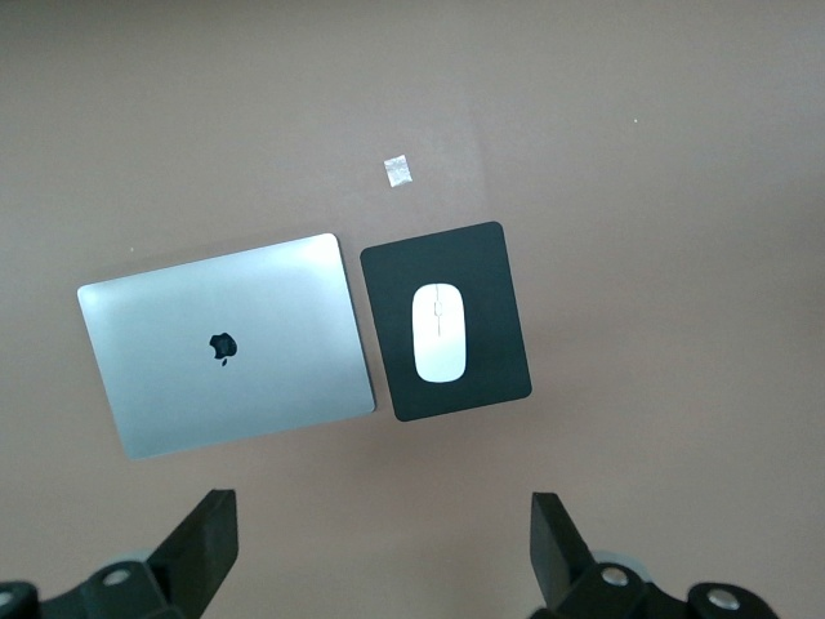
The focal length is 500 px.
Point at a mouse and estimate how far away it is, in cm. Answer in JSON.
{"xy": [440, 335], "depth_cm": 56.2}
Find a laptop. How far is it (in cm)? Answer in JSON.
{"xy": [230, 347], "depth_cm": 57.2}
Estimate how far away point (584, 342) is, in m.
0.573
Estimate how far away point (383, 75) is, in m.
0.536
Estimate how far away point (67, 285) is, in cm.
57.1
